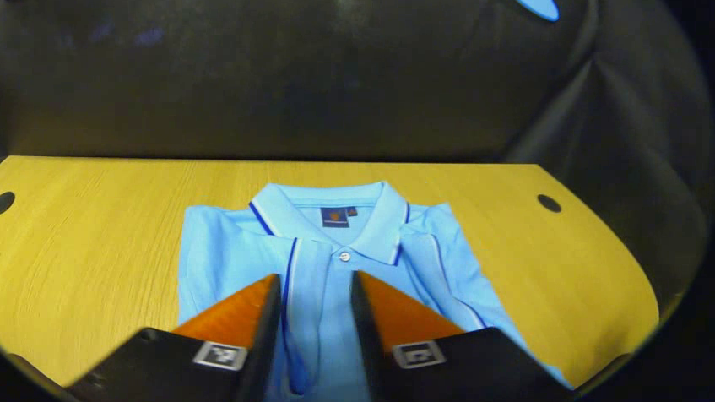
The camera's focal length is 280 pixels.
point (224,38) vs point (360,317) closest ... point (360,317)
shallower of point (309,316) and point (436,235) ... point (309,316)
point (505,290) → point (224,38) length (inches) ... 15.2
closest between point (525,190) and point (505,290) ... point (505,290)
camera range to point (431,277) (inches) ... 7.9
real distance point (525,190) to point (431,277) (inches) ... 11.8
spatial distance point (360,317) to point (309,316) (inches) ... 2.5
